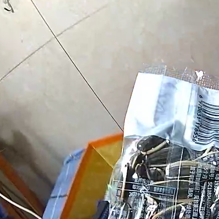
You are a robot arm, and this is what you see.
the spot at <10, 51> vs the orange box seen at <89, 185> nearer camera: The orange box seen at <89, 185>
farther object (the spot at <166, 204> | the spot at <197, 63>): The spot at <197, 63>
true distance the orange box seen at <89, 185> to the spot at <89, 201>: 3.1 cm
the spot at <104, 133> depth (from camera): 62.7 cm
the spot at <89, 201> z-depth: 43.9 cm
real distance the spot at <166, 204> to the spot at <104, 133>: 53.8 cm
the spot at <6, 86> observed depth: 62.4 cm
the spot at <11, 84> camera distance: 61.4 cm
